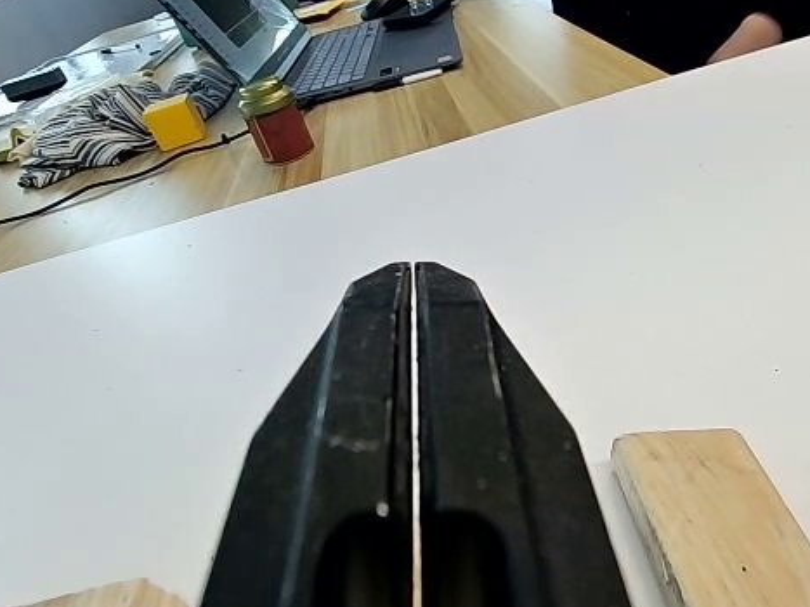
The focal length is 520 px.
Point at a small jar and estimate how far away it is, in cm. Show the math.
Pixel: (267, 104)
Edge pixels: (259, 82), (291, 161)
Apparent span = sqrt((291 - 259)^2 + (161 - 82)^2) = 85 px
Actual span ≈ 7.6 cm
Depth = focal length * actual span / apparent span = 520 * 7.6 / 85 = 46.5 cm
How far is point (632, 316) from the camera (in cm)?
22.9
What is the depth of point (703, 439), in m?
0.162
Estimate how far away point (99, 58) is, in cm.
122.8
